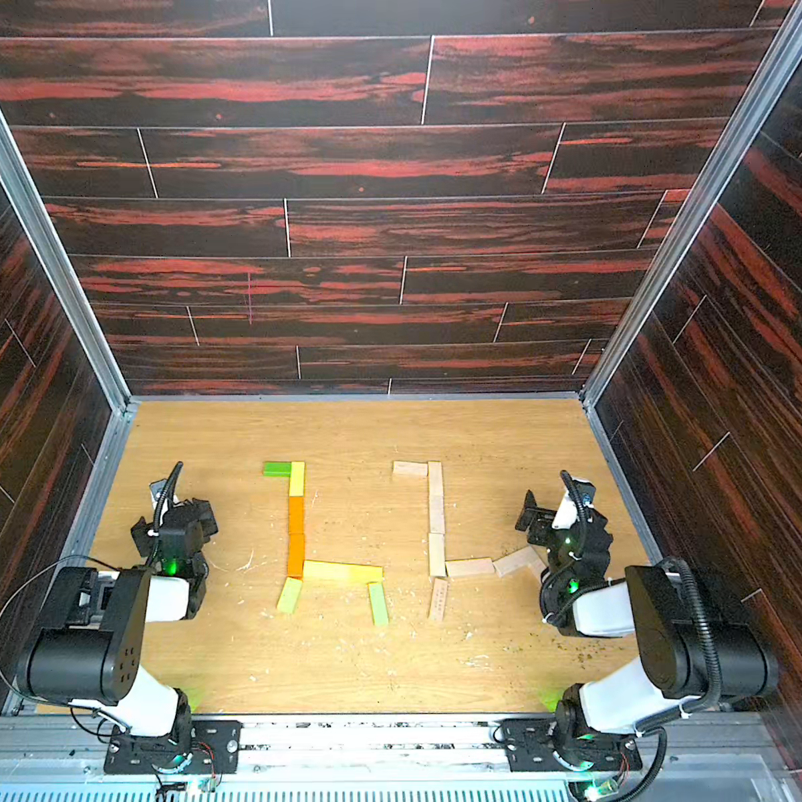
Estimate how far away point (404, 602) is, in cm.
89.5
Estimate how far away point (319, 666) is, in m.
0.840
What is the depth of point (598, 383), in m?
1.195
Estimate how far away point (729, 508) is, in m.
0.813
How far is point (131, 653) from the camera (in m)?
0.486
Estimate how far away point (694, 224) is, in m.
0.889
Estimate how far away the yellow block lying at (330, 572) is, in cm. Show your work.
Edge pixels: (304, 571), (355, 572)
Real size: about 9.9 cm
Apparent size = sqrt((355 - 304)^2 + (572 - 571)^2) = 51 px
Focal length: about 490 px
Distance = focal length * real size / apparent size = 490 * 9.9 / 51 = 95.1 cm
